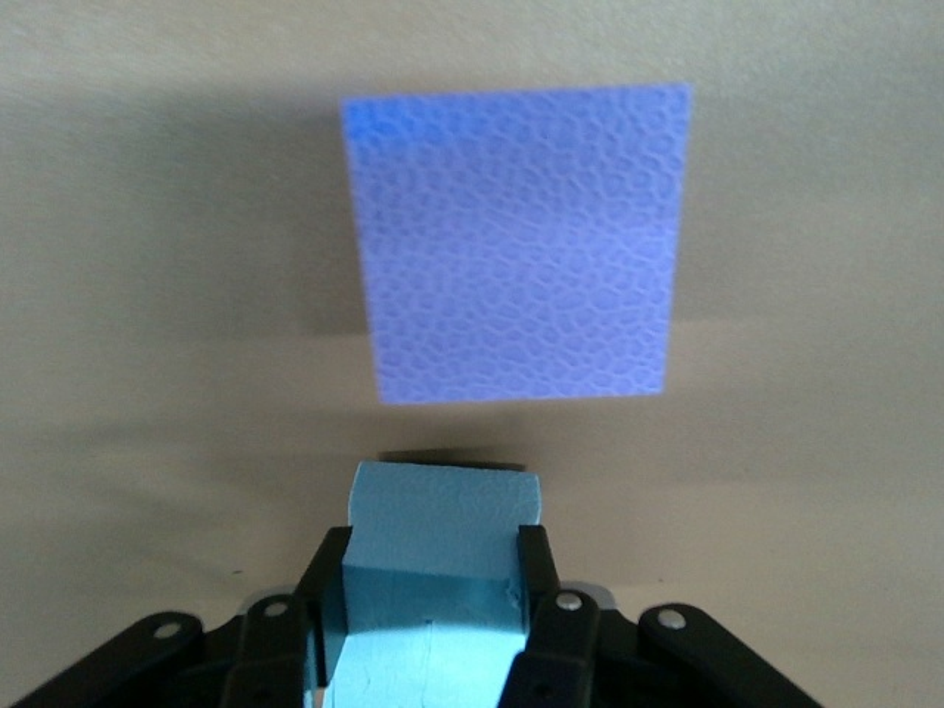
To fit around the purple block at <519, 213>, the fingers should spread 87mm.
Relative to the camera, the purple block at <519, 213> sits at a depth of 154mm.
